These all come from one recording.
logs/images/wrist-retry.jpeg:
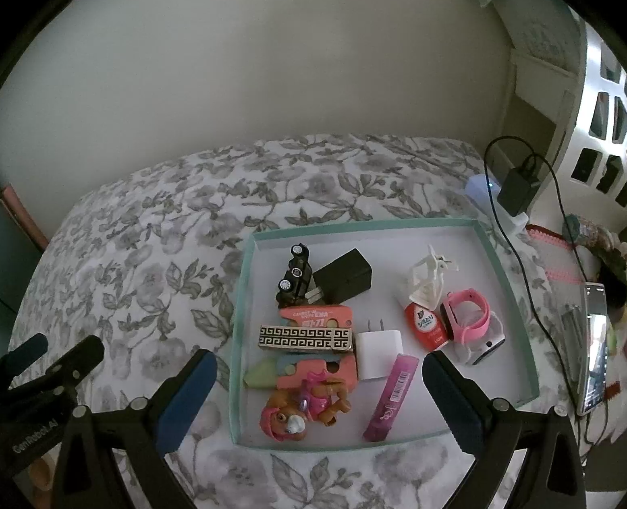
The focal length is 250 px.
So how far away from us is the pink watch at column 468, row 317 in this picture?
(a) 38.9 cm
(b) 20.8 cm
(b)
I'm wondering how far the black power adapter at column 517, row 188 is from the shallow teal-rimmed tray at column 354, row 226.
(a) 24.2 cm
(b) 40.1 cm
(a)
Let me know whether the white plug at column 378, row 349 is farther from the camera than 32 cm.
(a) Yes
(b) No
(b)
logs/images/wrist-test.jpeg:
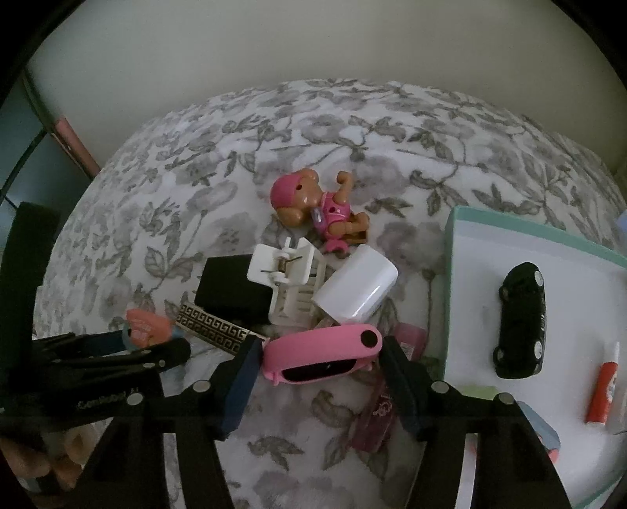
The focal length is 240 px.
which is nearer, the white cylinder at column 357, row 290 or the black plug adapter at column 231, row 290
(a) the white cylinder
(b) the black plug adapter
(a)
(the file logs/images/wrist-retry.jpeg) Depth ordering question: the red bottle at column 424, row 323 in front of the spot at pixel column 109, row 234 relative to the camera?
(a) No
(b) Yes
(b)
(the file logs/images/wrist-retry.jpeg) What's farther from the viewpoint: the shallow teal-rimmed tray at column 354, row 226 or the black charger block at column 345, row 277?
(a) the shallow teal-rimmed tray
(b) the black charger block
(a)
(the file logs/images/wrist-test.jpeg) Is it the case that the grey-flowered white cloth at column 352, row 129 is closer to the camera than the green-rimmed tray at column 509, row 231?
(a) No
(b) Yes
(a)
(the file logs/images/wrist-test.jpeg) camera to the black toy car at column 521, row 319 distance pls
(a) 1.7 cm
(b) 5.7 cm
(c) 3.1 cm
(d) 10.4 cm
(d)
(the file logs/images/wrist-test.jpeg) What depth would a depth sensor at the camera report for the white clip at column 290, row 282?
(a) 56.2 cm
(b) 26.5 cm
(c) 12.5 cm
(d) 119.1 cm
(c)
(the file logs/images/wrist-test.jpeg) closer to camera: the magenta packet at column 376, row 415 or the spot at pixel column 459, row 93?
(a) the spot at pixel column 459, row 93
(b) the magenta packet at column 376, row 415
(b)
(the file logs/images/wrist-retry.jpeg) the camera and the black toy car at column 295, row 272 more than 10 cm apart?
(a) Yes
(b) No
(a)
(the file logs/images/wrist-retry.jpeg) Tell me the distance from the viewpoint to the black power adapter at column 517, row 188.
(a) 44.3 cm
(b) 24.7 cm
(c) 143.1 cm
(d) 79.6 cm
(b)
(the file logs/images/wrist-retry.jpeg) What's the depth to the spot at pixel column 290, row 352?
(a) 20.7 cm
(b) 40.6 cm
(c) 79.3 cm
(a)
